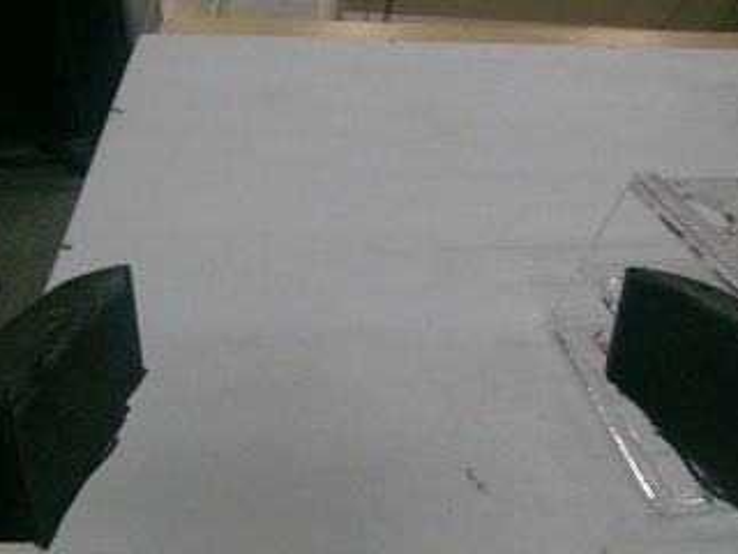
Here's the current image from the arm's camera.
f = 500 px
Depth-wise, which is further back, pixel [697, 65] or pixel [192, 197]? pixel [697, 65]
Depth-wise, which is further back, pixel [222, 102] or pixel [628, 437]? pixel [222, 102]
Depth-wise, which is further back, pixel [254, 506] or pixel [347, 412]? pixel [347, 412]
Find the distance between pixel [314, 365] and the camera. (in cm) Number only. 18.5
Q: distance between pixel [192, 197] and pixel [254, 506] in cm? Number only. 15.6
